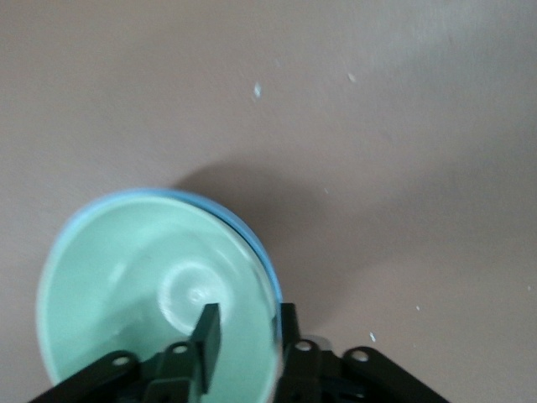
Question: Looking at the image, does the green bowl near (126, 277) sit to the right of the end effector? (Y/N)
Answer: N

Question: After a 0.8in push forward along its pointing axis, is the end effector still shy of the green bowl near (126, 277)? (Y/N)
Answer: Y

